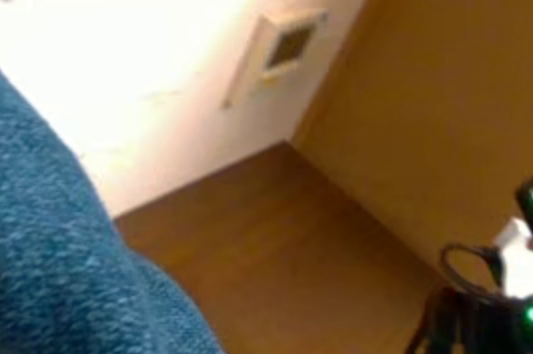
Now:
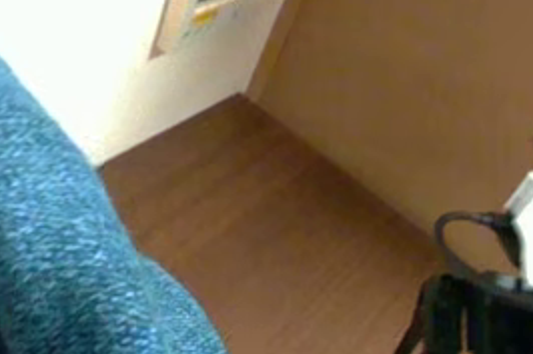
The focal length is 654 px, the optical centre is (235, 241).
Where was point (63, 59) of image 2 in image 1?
[160, 108]
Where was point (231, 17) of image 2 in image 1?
[287, 81]
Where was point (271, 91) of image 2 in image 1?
[311, 140]
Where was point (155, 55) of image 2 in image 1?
[224, 107]
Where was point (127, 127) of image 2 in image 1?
[194, 163]
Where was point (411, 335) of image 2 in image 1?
[419, 333]
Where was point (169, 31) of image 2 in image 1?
[238, 89]
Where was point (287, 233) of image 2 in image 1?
[319, 260]
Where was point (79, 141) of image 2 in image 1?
[158, 172]
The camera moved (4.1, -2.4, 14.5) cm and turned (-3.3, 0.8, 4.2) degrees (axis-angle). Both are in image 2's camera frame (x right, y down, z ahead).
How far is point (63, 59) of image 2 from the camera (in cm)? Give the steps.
In image 1: (160, 108)
Lens distortion: small
Without the rotation = (160, 108) rotated by (3.3, -0.8, -4.2) degrees = (139, 74)
Parallax in x = 139 − 63 = 76 px
Pixels from centre = 139 − 235 = -96 px
Depth = (focal length × move right − pixels from centre × move ahead) / parallax = (654 × 4.1 − (-96) × 14.5) / 76 = (2681.4 − (-1392)) / 76 = 4073.4 / 76 = 53.6 cm
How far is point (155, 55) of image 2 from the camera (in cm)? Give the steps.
In image 1: (224, 107)
Lens distortion: small
Without the rotation = (224, 107) rotated by (3.3, -0.8, -4.2) degrees = (203, 69)
Parallax in x = 203 − 155 = 48 px
Pixels from centre = 203 − 235 = -32 px
Depth = (focal length × move right − pixels from centre × move ahead) / parallax = (654 × 4.1 − (-32) × 14.5) / 48 = (2681.4 − (-464)) / 48 = 3145.4 / 48 = 65.5 cm
